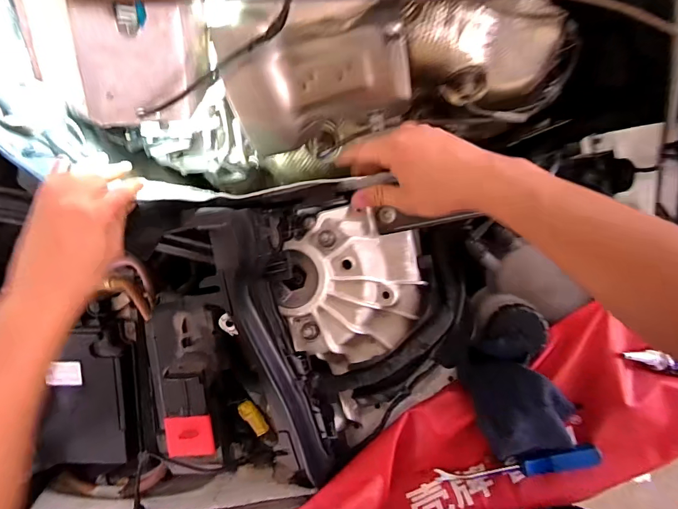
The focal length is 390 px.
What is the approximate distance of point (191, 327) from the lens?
46.5 cm

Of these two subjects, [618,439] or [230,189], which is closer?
[618,439]

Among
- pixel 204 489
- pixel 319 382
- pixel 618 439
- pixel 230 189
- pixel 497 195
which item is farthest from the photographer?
pixel 230 189

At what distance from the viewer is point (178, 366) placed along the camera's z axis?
18.67 inches

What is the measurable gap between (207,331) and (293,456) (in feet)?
0.601

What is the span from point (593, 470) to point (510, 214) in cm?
42.0

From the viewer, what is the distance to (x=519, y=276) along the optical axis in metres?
0.501

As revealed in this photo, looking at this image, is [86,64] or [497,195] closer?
[497,195]

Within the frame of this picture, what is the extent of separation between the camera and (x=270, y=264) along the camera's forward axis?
0.421 meters

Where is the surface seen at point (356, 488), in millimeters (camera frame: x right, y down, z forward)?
(21, 277, 463)

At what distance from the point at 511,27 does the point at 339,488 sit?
585mm

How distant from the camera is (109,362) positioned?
0.512 meters

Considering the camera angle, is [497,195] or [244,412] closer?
[497,195]

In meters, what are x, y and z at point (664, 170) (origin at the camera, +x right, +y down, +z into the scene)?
(0.405, -0.104, 0.487)

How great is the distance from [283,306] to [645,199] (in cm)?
46.6

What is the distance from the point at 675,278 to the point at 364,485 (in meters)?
0.380

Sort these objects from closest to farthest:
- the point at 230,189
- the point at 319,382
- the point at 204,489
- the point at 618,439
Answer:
the point at 319,382 < the point at 618,439 < the point at 204,489 < the point at 230,189

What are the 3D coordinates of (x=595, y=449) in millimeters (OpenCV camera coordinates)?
(319, 242, 486)

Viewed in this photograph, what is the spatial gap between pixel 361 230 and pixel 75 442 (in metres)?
0.489

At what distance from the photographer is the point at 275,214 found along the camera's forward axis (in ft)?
1.470

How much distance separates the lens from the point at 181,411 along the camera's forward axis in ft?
1.498

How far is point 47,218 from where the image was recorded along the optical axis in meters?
0.345

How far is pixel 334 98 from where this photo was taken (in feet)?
1.453
